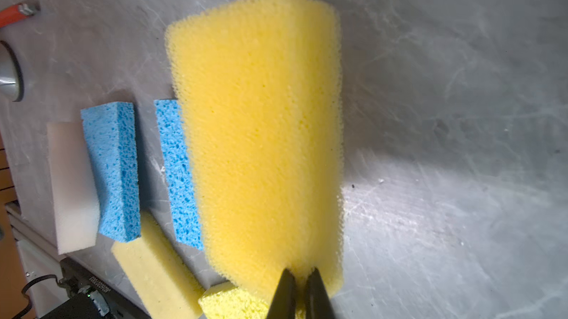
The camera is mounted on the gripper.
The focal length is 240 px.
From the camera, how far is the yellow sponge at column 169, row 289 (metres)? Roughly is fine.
Approximately 0.23 m.
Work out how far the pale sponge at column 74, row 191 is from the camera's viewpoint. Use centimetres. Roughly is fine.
That's 21 cm.
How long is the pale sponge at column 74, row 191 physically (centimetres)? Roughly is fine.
I'd put the pale sponge at column 74, row 191 at 12 cm.
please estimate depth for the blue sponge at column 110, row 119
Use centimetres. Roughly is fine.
It's 22 cm away.
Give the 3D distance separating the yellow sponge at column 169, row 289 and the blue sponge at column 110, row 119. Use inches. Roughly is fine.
Close to 6 in.
